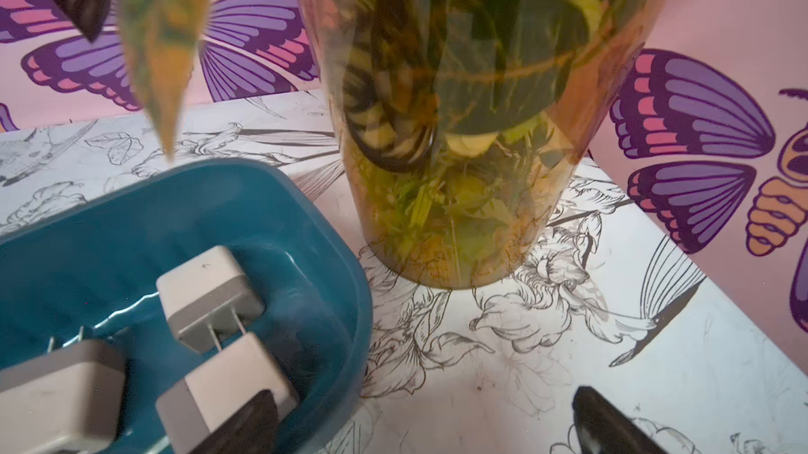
> Is the blue tray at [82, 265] beyond where the jaws end up after a 7 in advance along their pointing direction?
No
> does the tool need to go right to center on the blue tray
No
